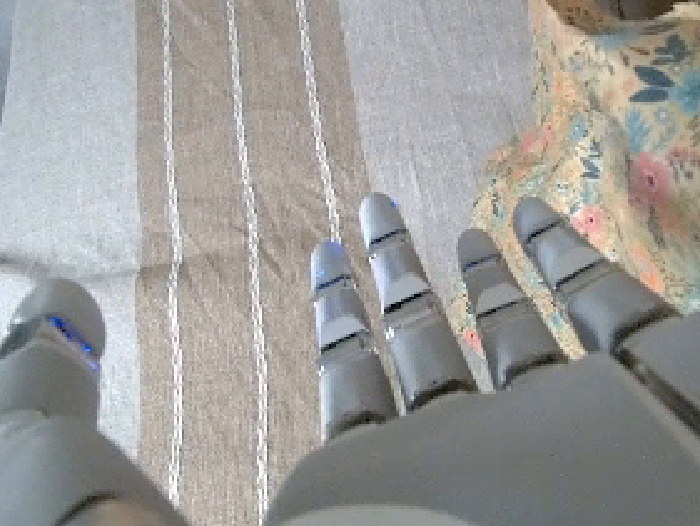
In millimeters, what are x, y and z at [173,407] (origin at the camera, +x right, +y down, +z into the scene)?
(-210, 159, 674)

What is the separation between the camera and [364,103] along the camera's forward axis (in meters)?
0.716

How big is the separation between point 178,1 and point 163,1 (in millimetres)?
28

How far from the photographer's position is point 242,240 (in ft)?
2.345

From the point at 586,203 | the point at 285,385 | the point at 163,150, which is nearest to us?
the point at 586,203

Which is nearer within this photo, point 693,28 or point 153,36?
point 693,28

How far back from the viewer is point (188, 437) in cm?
65.8

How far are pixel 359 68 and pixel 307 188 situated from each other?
6.47 inches

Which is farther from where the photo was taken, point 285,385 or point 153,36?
point 153,36

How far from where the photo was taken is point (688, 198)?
0.167 m

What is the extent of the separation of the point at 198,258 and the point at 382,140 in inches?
10.81

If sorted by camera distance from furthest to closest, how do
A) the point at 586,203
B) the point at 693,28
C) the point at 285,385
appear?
1. the point at 285,385
2. the point at 586,203
3. the point at 693,28

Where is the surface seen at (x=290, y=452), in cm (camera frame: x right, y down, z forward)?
(-6.5, 19.3, 62.2)

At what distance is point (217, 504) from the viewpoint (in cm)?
62.6

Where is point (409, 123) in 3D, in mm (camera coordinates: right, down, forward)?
(76, -162, 693)

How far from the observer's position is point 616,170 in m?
0.210

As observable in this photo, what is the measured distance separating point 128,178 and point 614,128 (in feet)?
2.367

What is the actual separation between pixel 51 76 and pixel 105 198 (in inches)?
9.93

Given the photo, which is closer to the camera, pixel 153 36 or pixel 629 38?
pixel 629 38

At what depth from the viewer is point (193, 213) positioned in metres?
0.746

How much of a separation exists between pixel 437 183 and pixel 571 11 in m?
0.454

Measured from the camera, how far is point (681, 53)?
176 millimetres

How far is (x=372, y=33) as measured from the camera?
736 mm
